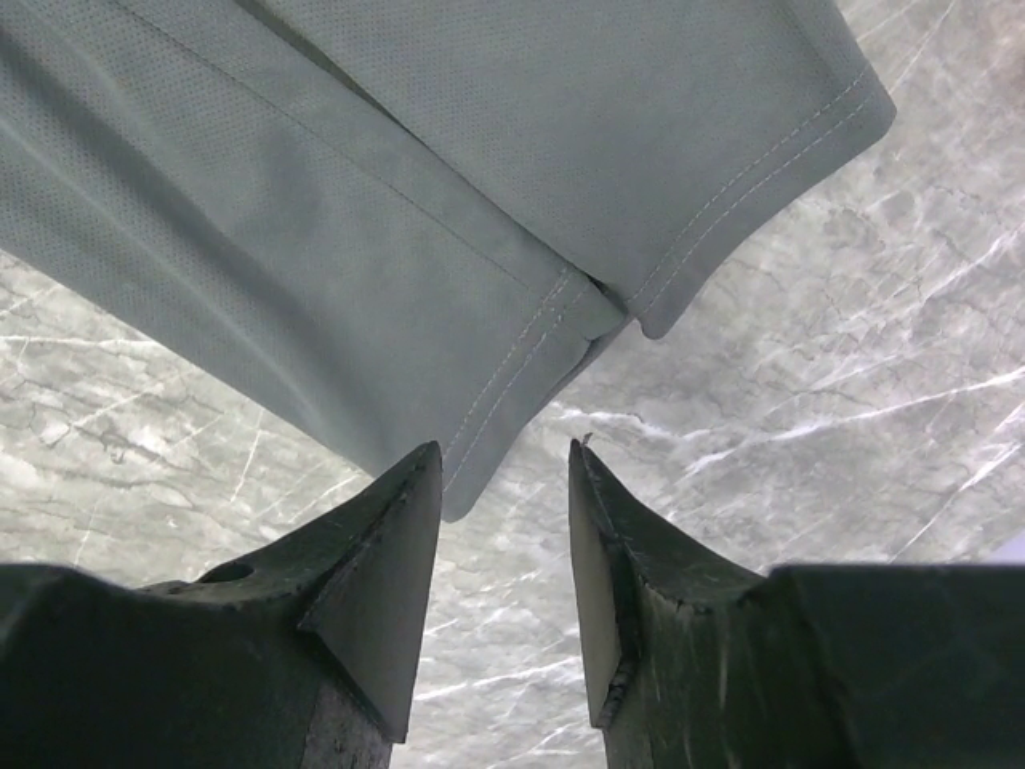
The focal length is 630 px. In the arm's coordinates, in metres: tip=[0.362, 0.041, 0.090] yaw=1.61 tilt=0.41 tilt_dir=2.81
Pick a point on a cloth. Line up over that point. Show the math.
Cloth: at (389, 215)
Spot straight below the gripper: (477, 328)
Offset right in the picture ≈ -0.025 m
Offset up in the picture ≈ 0.040 m
Picture right, in the arm's axes = (cos(yaw), sin(yaw)) = (cos(1.61), sin(1.61)) = (-0.039, 0.999)
Picture up, in the arm's axes = (-sin(yaw), cos(yaw)) = (-0.999, -0.039)
Move = offset right * picture right + offset up * picture up = -0.025 * (-0.039, 0.999) + 0.040 * (-0.999, -0.039) = (-0.039, -0.027) m
Target = tip + move = (0.362, 0.041) + (-0.039, -0.027) = (0.323, 0.014) m
Length of the move = sqrt((-0.039)^2 + (-0.027)^2) = 0.047 m
Lined up before moving (within 0.02 m)? 0.047 >= 0.02, so no
